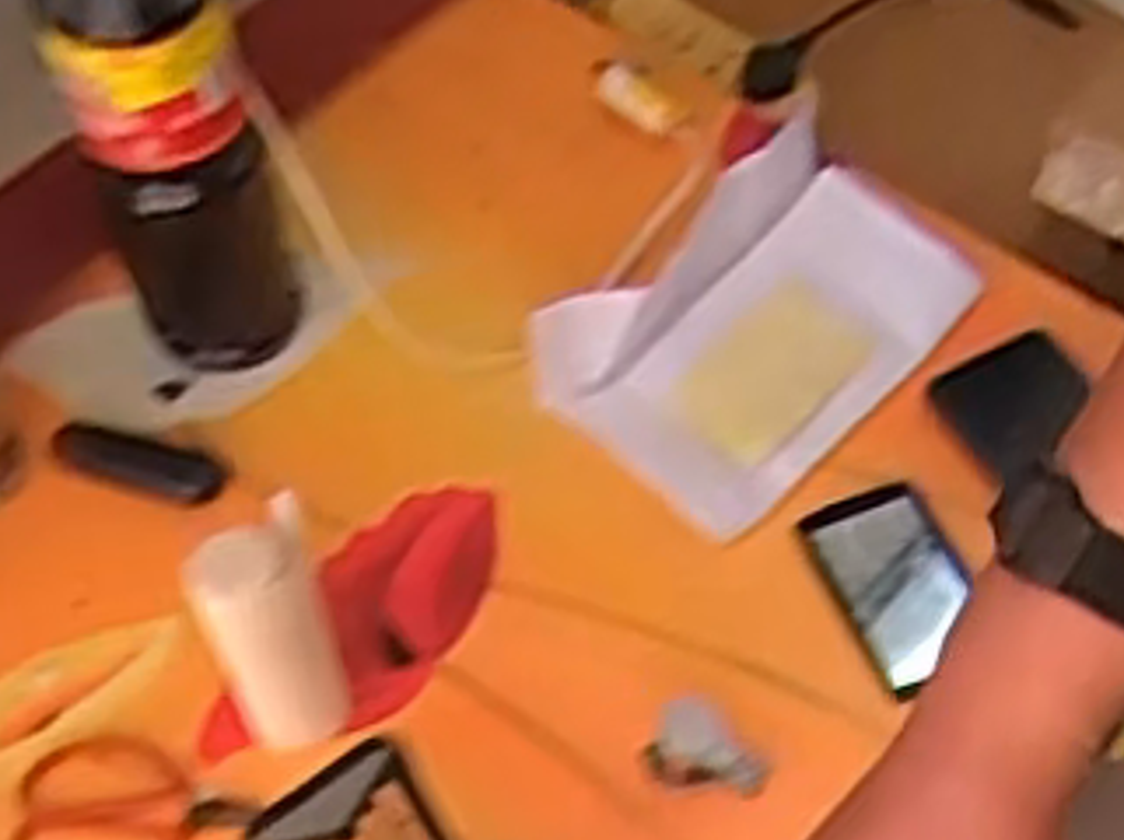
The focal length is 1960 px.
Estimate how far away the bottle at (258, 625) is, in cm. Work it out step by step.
Edge pixels: (232, 525), (306, 750)
Actual size across the line of sight ≈ 10.0 cm
Apparent size = √((306 - 232)² + (750 - 525)²) = 237 px
Depth = focal length × actual size / apparent size = 1960 × 10.0 / 237 = 82.7 cm
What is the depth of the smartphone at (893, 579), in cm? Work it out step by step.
Edge pixels: (809, 512), (916, 698)
Actual size across the line of sight ≈ 10.1 cm
Apparent size = √((916 - 809)² + (698 - 512)²) = 215 px
Depth = focal length × actual size / apparent size = 1960 × 10.1 / 215 = 92.1 cm
